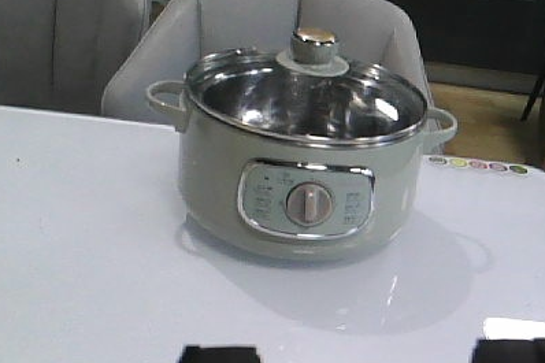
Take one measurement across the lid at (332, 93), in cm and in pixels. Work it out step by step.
Real size ≈ 22.8 cm
Opposite edges: (203, 59), (423, 117)
Size in pixels = √((423 − 203)² + (117 − 59)²) = 228 px
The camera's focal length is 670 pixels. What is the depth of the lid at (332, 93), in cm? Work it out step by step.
Depth = focal length × real size / size in pixels = 670 × 22.8 / 228 = 67.0 cm
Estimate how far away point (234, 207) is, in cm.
60.3
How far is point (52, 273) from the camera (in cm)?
59.1
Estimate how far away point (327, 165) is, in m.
0.579
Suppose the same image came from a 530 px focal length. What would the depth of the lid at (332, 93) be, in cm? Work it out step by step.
Depth = focal length × real size / size in pixels = 530 × 22.8 / 228 = 53.0 cm
